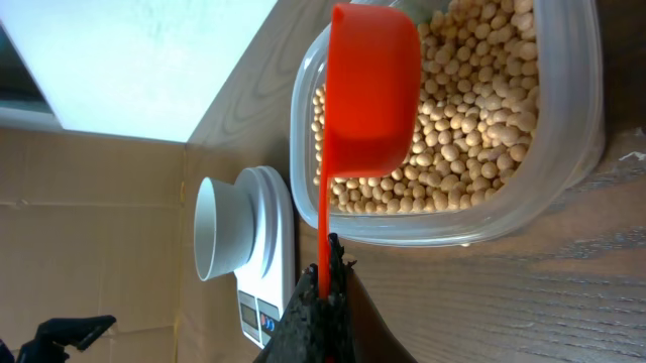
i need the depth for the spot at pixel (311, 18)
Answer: About 36.9 centimetres.
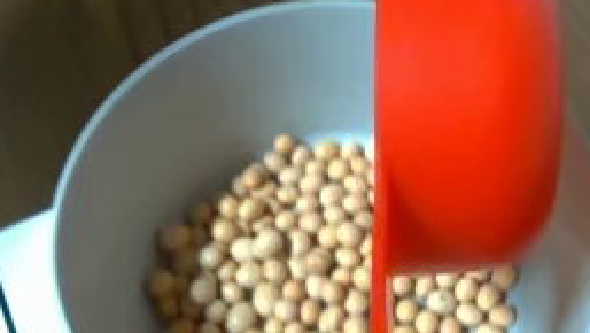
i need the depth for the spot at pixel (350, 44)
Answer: About 19.8 centimetres.
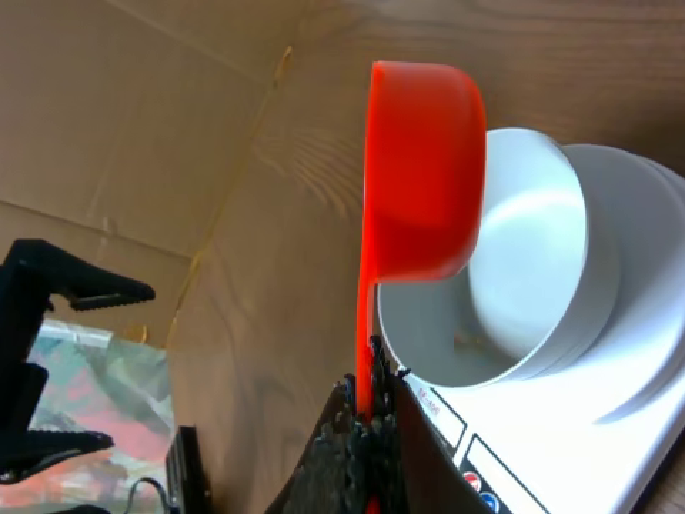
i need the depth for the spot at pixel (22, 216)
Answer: About 84.1 centimetres.
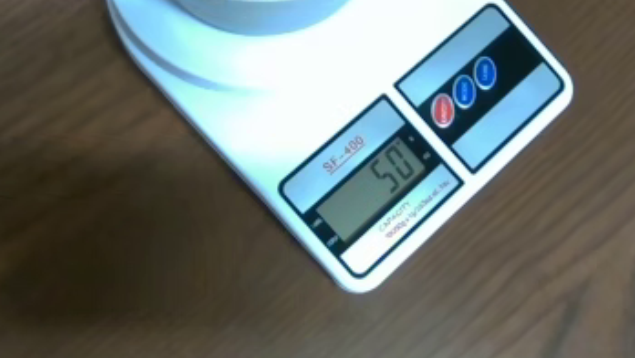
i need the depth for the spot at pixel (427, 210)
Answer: About 26.8 centimetres.
